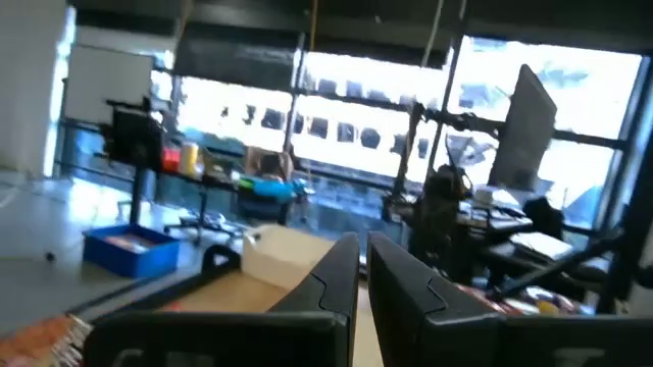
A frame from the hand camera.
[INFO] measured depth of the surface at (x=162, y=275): 2.36 meters
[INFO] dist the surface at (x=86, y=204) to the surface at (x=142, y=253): 1.82 meters
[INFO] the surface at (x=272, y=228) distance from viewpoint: 0.76 meters
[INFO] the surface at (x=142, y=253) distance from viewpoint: 2.20 meters
